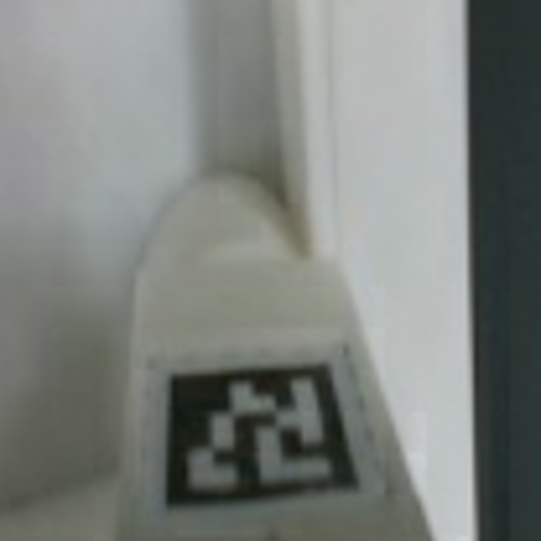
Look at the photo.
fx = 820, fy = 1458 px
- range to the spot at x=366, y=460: 86 millimetres
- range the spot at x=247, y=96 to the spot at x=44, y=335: 48 millimetres
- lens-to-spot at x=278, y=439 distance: 87 millimetres
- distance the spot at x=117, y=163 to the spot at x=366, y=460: 83 millimetres
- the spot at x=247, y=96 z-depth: 157 millimetres
